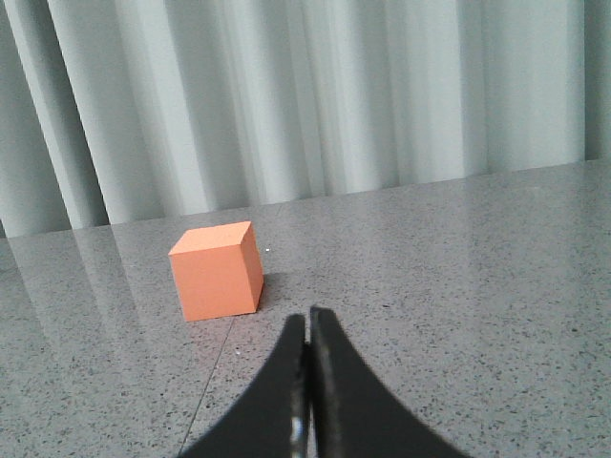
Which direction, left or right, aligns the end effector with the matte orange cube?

left

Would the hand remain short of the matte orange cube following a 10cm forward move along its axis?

yes

